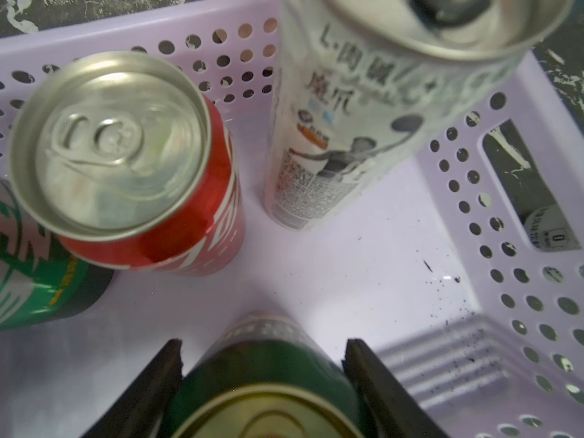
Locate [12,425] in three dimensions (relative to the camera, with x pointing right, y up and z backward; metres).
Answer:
(-0.166, -0.115, -0.131)

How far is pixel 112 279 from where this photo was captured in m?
0.15

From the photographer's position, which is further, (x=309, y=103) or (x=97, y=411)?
(x=97, y=411)

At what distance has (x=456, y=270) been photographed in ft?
0.63

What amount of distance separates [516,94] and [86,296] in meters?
0.26

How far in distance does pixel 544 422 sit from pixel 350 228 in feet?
0.47

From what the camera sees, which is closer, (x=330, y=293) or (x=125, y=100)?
(x=125, y=100)

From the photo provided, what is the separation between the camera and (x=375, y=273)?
184mm

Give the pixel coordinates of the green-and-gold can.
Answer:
(258,383)

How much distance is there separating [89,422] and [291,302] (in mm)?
140

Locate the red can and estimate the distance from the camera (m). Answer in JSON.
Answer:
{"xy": [136, 170], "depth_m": 0.063}

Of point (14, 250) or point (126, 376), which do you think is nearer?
point (14, 250)

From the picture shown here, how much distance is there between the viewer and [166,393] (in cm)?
7.0

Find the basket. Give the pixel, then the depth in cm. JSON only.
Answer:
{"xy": [531, 302], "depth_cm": 16.0}

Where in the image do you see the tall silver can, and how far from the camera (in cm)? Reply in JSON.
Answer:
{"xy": [361, 124], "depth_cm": 5.9}

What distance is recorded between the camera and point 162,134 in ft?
0.22

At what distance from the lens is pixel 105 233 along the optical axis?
59 mm

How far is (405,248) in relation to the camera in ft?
0.62

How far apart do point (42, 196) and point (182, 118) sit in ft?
0.14

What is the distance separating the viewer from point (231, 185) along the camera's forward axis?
3.12 inches

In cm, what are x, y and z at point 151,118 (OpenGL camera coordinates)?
(-4.0, 2.7, -6.6)
